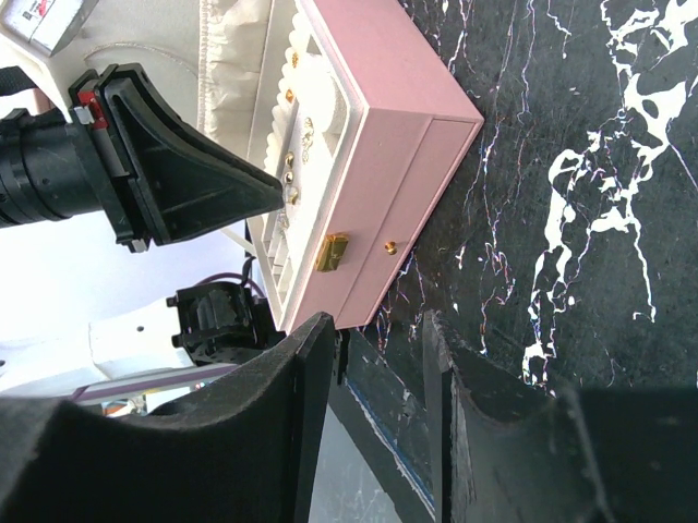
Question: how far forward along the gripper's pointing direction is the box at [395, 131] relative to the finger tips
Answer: About 5.6 in along the axis.

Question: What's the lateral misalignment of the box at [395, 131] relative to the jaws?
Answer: Close to 0.3 in right.

